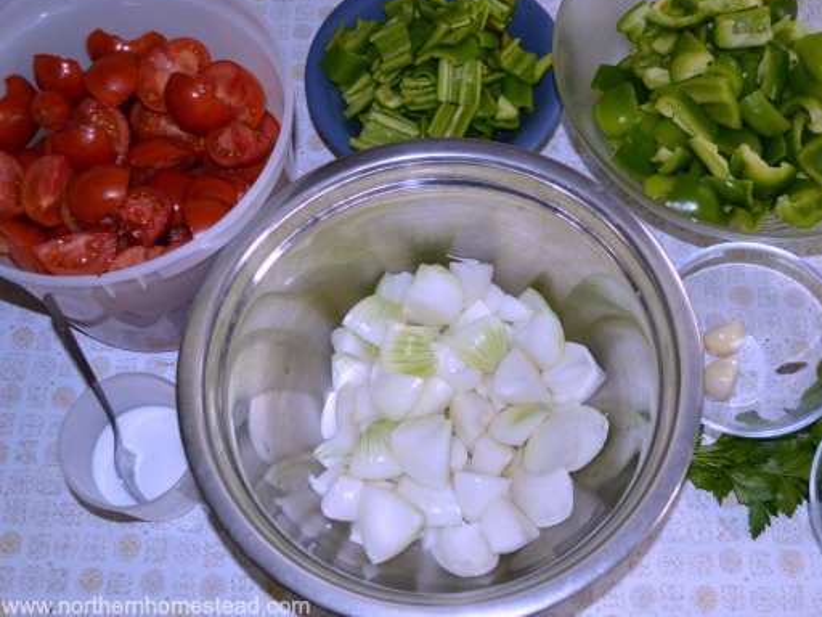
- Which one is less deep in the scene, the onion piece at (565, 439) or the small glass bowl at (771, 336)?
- The onion piece, by the look of it.
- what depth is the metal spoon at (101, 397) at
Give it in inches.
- About 29.3 inches from the camera.
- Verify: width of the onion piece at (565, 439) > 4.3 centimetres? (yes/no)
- no
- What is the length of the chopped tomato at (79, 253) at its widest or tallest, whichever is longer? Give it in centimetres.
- around 4.5 centimetres
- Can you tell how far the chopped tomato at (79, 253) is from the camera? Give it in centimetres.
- Somewhere near 73.3 centimetres.
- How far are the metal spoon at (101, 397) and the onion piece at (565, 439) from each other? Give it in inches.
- It comes to 10.1 inches.
